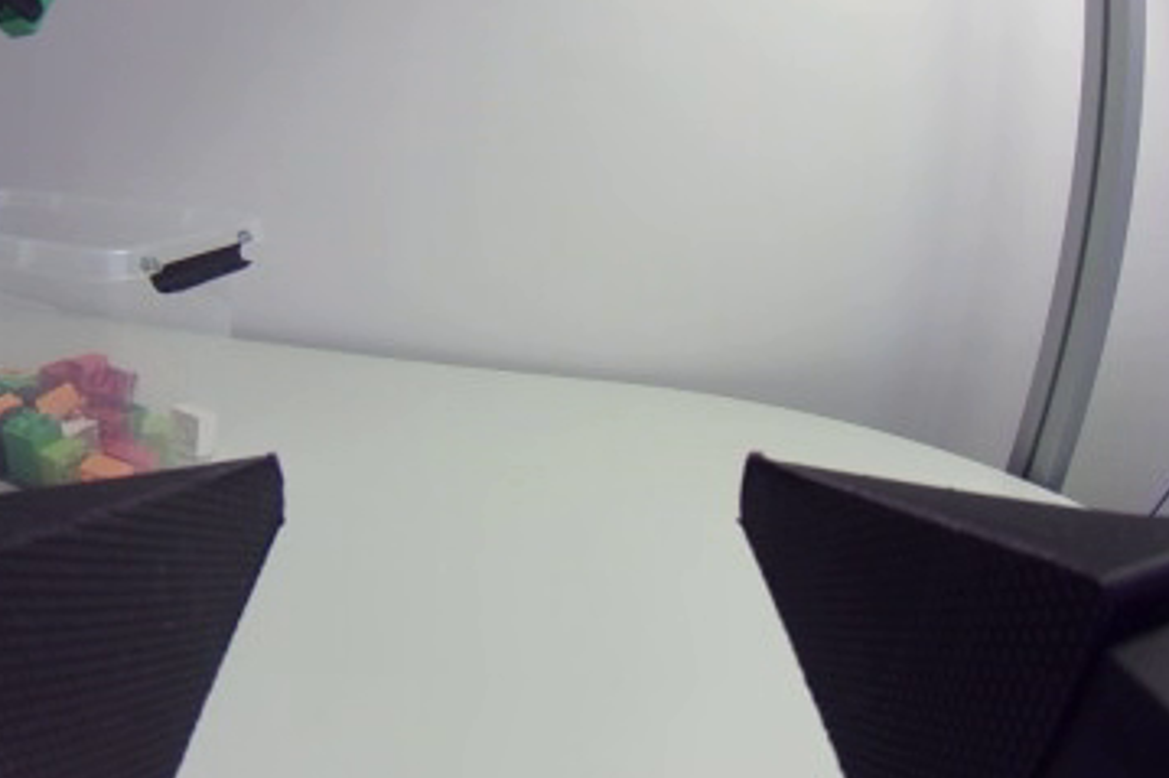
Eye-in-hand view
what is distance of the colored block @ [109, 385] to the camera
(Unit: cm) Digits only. 40.4
